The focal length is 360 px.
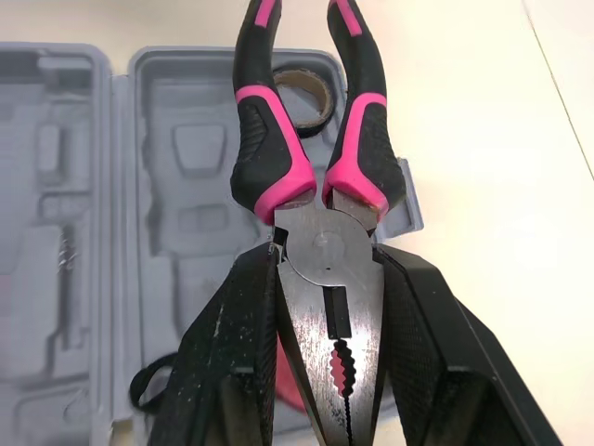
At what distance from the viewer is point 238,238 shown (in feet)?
0.598

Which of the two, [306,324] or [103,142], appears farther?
[103,142]

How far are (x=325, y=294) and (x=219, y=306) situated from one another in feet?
0.075

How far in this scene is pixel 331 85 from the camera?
8.56 inches

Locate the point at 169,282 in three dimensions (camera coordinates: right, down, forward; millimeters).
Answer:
(-59, 27, 167)

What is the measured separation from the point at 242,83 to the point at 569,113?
0.971ft

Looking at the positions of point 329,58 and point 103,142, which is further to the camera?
point 329,58

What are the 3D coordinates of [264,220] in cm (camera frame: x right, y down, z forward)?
(-0.9, -0.1, 9.4)

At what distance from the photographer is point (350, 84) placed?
11.2 cm

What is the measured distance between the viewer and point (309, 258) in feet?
0.267

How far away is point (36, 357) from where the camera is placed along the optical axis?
14.4 cm

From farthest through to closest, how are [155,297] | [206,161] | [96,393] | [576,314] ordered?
[576,314], [206,161], [155,297], [96,393]

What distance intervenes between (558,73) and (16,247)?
389 mm

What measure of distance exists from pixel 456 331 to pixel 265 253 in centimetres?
4.3

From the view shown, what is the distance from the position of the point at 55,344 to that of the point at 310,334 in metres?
0.126

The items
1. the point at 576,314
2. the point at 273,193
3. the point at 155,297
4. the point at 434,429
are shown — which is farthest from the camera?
the point at 576,314

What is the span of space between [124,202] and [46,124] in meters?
0.062

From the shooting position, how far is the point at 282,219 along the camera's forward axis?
0.284ft

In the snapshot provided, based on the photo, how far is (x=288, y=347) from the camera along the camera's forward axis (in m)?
0.078

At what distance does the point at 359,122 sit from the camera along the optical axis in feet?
0.333

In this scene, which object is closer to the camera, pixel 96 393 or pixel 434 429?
pixel 434 429

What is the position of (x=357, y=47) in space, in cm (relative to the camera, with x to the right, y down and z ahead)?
(1.9, -5.6, 11.4)

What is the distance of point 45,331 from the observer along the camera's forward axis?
14.5 centimetres
